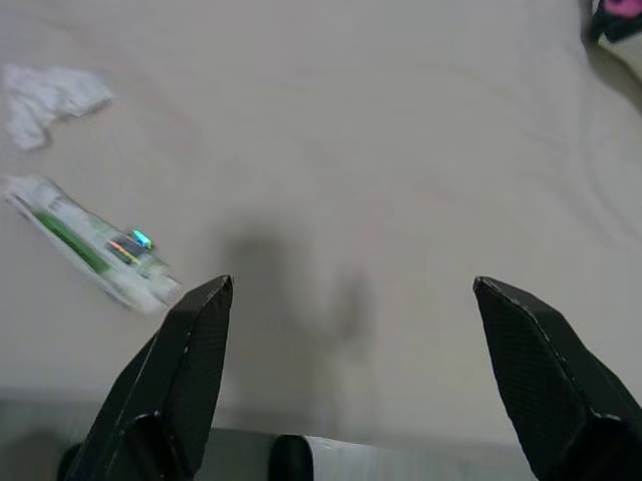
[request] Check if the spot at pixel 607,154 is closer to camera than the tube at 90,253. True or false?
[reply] False
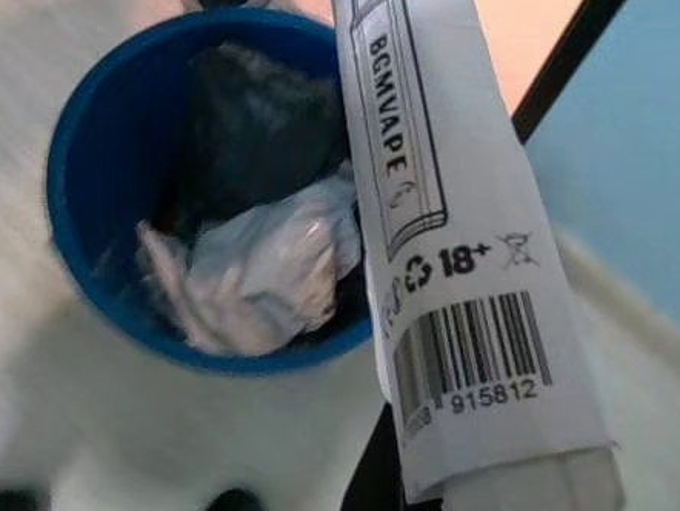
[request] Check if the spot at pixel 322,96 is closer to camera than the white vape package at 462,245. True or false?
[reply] False
